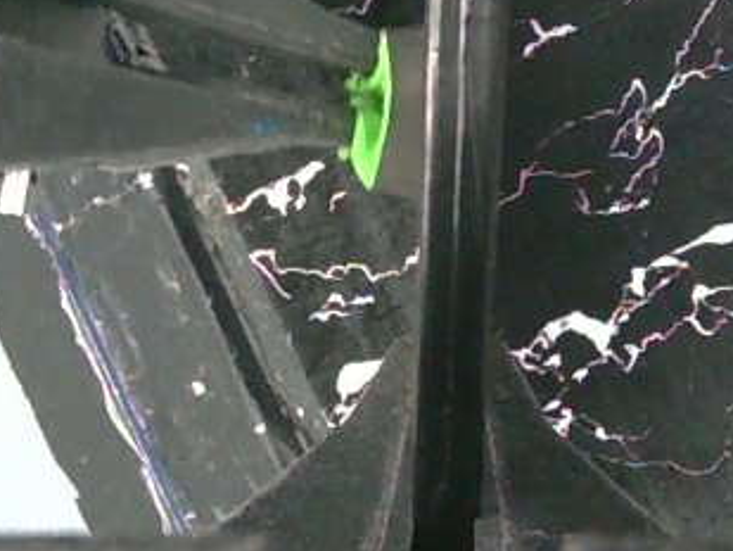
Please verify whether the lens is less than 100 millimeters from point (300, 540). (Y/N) Y
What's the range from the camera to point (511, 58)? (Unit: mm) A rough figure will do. Roughly 273 millimeters
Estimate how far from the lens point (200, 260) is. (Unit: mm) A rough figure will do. Roughly 369 millimeters
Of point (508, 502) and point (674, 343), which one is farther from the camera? Point (674, 343)
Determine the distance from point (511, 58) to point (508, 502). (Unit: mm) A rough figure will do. Roughly 204 millimeters
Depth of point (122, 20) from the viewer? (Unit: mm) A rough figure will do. Roughly 198 millimeters
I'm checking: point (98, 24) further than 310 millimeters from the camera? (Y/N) N
